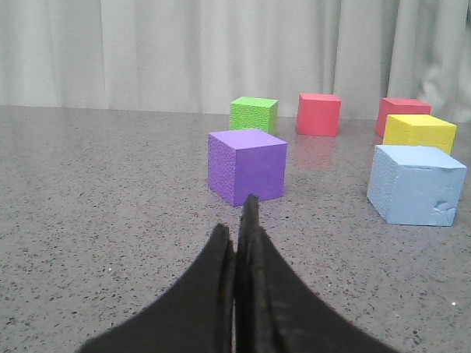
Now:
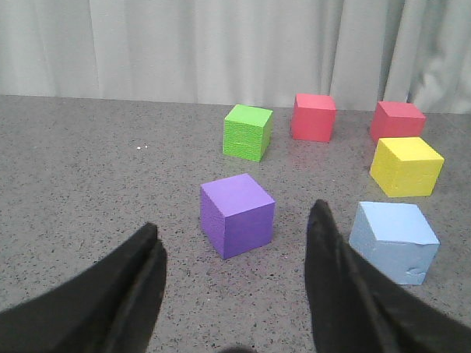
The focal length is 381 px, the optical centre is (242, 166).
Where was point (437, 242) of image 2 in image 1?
[464, 167]
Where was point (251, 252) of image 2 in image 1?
[263, 202]
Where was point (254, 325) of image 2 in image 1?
hidden
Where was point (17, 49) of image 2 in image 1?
[28, 59]
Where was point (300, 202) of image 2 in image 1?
[311, 172]
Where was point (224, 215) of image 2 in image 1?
[235, 148]
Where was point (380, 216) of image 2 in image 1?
[399, 152]
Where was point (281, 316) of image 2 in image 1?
[300, 245]
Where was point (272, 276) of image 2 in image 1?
[287, 218]
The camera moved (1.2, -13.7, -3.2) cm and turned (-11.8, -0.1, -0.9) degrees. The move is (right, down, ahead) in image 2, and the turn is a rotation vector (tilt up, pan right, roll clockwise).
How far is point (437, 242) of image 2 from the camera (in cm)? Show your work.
Match in image 1: (464, 167)
Lens distortion: small
With the camera's turn undone = (464, 167) rotated by (11.8, 0.1, 0.9) degrees = (470, 91)
Parallax in y = 91 - 242 = -151 px
Pixels from centre = 91 - 166 = -75 px
Depth = (focal length · move down - pixels from centre · move ahead) / parallax = (381 · (-13.7) - (-75) · (-3.2)) / (-151) = (-5219.7 - 240) / (-151) = -5459.7 / (-151) = 36.2 cm
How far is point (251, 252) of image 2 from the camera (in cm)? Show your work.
Match in image 1: (263, 202)
Lens distortion: small
With the camera's turn undone = (263, 202) rotated by (11.8, 0.1, 0.9) degrees = (264, 124)
Parallax in y = 124 - 252 = -128 px
Pixels from centre = 124 - 166 = -42 px
Depth = (focal length · move down - pixels from centre · move ahead) / parallax = (381 · (-13.7) - (-42) · (-3.2)) / (-128) = (-5219.7 - 134.4) / (-128) = -5354.1 / (-128) = 41.8 cm
